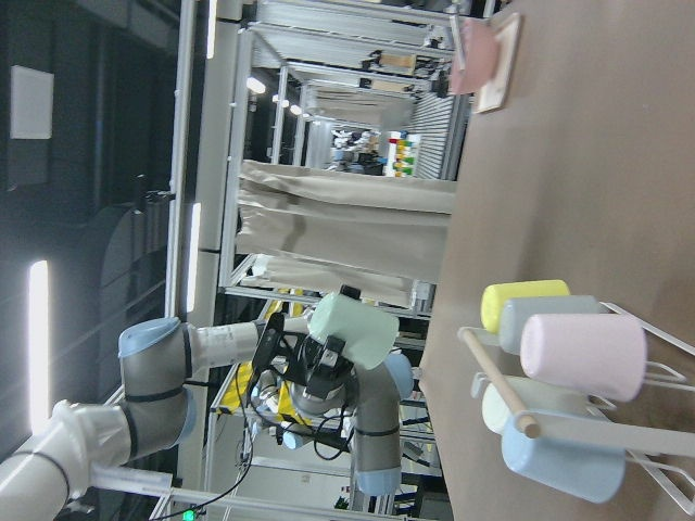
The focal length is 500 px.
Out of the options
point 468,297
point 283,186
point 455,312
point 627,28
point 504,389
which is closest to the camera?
point 504,389

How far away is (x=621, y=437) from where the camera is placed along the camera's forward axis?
40.6 centimetres

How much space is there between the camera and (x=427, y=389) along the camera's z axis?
1711mm

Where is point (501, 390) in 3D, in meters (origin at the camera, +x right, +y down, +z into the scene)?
(0.141, 0.122, 0.466)

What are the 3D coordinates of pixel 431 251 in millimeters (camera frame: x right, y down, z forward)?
(380, -35, 2302)

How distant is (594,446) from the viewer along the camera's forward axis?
430mm

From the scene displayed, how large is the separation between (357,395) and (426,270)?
64.99 inches

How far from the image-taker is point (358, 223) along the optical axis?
227.0 cm

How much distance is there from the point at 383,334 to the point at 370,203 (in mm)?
1563

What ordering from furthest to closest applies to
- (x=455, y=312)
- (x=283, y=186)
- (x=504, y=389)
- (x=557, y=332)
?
1. (x=283, y=186)
2. (x=455, y=312)
3. (x=504, y=389)
4. (x=557, y=332)

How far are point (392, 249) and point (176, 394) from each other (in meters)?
1.431

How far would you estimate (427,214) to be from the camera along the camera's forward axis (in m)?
2.226

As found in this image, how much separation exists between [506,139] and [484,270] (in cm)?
31.2

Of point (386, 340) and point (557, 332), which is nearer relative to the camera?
point (557, 332)

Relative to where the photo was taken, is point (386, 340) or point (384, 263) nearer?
point (386, 340)

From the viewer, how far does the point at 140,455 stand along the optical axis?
38.35 inches

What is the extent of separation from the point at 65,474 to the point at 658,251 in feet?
3.017

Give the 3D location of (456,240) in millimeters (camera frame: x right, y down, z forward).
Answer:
(334, -57, 1555)

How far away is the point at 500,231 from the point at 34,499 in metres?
0.983

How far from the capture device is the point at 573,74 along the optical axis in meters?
0.833

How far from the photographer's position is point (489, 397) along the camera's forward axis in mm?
532

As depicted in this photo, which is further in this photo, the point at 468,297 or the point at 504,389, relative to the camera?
the point at 468,297

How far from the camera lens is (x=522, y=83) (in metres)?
1.110
